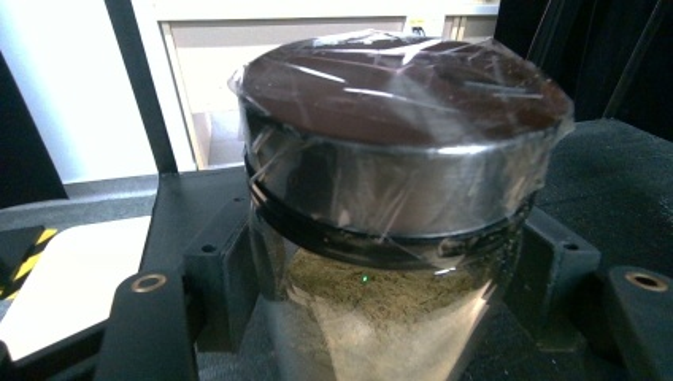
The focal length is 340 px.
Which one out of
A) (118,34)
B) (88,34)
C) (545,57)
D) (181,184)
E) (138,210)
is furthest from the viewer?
(138,210)

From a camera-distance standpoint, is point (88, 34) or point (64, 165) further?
point (64, 165)

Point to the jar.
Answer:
(397, 159)

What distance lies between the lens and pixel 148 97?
0.780 feet

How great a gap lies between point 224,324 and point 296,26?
1.414 m

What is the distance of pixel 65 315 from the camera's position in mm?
314

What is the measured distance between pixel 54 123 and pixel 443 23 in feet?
5.135

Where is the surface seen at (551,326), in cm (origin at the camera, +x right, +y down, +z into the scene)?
(4.5, 2.9, 7.1)

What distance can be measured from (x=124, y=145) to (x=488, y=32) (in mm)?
1624

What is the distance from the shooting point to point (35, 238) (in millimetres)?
1219

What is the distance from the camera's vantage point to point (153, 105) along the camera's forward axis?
242mm

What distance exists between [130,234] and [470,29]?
157.4 centimetres

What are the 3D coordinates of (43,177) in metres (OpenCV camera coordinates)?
(-1.039, -0.045, 1.216)

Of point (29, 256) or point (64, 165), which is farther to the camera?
point (64, 165)

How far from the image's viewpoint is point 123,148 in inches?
53.72

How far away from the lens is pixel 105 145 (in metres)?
1.341

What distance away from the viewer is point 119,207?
139.5cm

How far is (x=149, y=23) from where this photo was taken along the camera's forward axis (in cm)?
118.7
